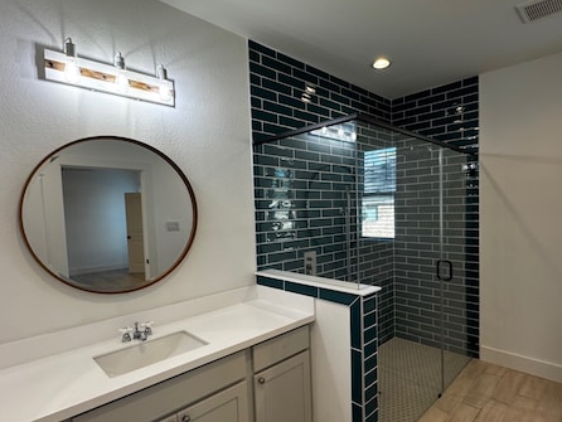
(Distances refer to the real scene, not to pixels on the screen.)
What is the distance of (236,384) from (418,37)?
248 cm

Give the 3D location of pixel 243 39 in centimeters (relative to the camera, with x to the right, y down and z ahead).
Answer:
(-23, -117, 232)

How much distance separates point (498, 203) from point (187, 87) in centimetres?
265

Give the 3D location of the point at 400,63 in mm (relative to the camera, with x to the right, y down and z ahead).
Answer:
(1002, -1212, 2644)

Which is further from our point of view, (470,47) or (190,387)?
(470,47)

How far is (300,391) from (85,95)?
6.29 ft

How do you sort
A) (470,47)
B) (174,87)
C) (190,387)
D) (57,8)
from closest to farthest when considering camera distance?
(190,387), (57,8), (174,87), (470,47)

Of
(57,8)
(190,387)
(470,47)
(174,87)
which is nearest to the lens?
(190,387)

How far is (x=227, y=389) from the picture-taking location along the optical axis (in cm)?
152

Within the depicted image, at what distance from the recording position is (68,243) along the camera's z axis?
1.65 meters

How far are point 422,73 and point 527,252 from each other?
180cm

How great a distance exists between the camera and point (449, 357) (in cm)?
264

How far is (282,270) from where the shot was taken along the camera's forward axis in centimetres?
241

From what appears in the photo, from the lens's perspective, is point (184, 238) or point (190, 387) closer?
point (190, 387)

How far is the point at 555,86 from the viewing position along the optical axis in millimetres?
2389

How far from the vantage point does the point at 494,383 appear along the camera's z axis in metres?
2.43

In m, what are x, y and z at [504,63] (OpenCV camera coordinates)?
(1.89, -1.23, 2.59)

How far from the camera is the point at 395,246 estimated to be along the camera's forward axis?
2501mm

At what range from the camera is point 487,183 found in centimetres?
276

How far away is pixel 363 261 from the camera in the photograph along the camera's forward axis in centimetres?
201

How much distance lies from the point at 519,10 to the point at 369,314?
2049 mm

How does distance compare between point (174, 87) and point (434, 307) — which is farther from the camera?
point (434, 307)

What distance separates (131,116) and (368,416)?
206 centimetres
